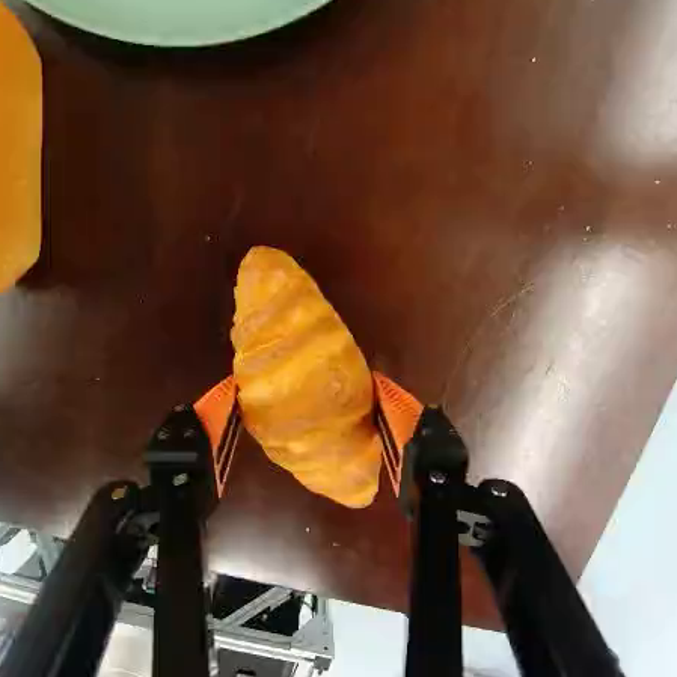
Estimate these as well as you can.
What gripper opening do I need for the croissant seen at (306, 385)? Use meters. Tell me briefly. The real width of the croissant seen at (306, 385) is roughly 0.061m.
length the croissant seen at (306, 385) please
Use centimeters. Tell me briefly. Tip to tip, the croissant seen at (306, 385) measures about 11.6cm.
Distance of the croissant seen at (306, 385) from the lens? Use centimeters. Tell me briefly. The croissant seen at (306, 385) sits 15.6cm from the camera.
